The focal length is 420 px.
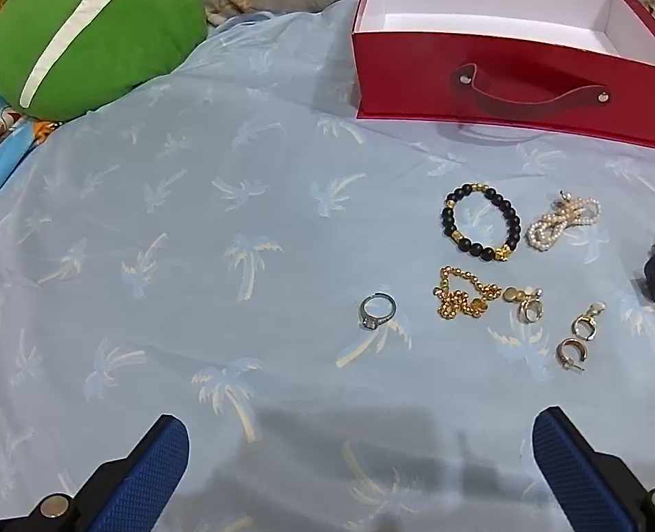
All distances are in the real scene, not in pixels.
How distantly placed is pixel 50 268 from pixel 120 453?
196 millimetres

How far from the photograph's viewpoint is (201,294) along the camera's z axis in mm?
273

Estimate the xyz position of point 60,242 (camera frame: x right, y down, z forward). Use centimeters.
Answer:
(-24.7, -2.5, 33.7)

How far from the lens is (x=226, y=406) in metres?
0.220

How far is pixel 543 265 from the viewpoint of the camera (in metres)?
0.250

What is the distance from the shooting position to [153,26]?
539 mm

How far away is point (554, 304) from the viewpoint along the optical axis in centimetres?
23.0

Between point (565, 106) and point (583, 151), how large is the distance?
0.046 m

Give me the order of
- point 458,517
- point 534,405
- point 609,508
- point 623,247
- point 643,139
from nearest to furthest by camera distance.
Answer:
point 609,508 → point 458,517 → point 534,405 → point 623,247 → point 643,139

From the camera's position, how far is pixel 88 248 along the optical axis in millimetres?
325

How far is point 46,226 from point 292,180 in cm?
25.7

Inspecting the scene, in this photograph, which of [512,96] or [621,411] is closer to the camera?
[621,411]

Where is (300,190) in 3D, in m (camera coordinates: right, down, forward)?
(-0.021, -0.059, 0.327)

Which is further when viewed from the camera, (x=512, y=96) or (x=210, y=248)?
(x=512, y=96)

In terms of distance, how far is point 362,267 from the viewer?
0.885 feet

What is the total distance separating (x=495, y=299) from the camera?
0.239 metres

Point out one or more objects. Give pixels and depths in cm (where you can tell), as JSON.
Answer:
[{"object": "pearl string", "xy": [562, 223]}, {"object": "green round cushion", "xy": [93, 30], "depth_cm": 48.1}, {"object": "open red box", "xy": [516, 109], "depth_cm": 30.6}, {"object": "silver ring", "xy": [376, 312]}, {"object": "gold chain", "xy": [461, 295]}, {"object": "black bead bracelet", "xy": [479, 223]}]

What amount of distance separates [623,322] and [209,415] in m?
0.253
